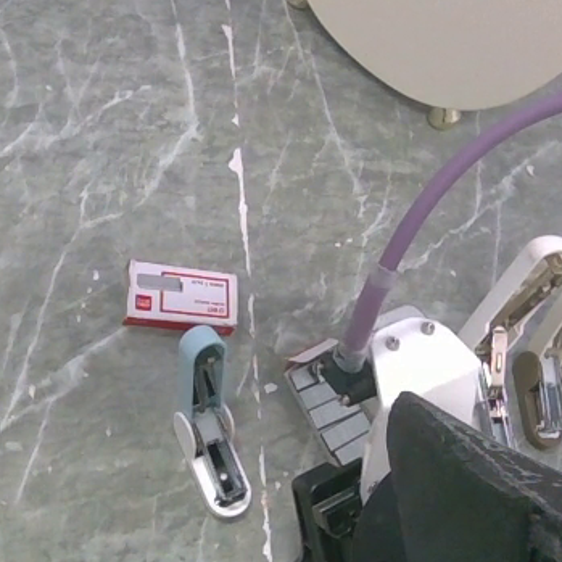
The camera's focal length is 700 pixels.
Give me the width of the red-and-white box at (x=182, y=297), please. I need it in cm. Roughly 4.0 cm.
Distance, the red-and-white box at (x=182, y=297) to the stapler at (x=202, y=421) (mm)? Roughly 78 mm.
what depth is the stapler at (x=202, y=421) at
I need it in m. Roughly 0.397 m.
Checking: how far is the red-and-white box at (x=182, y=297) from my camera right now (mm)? Roughly 425 mm.
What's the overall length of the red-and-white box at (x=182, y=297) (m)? Roughly 0.067 m.
